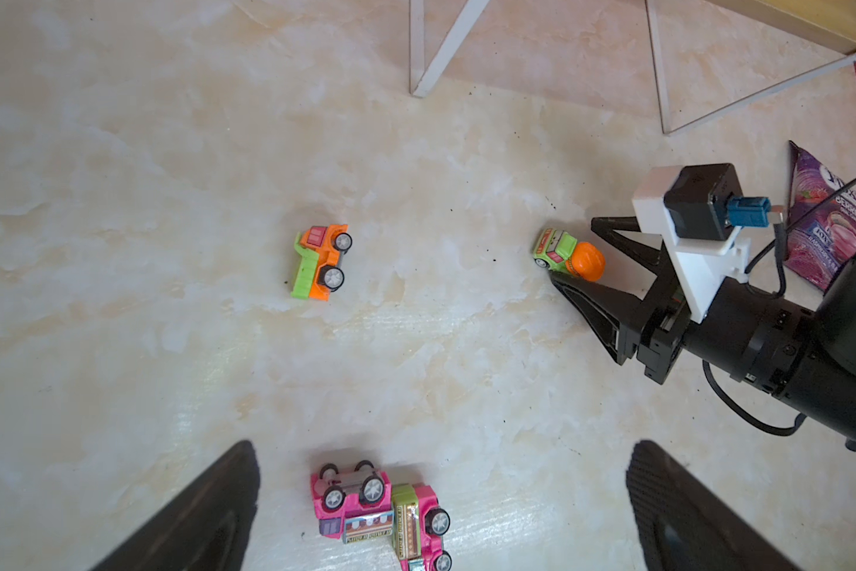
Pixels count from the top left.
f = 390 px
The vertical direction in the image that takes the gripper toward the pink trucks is down.
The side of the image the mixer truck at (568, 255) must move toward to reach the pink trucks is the left.
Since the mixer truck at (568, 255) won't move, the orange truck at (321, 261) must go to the right in the image to meet it.
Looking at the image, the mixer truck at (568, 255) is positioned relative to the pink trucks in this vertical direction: up.
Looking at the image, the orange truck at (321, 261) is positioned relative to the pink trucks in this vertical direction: up.
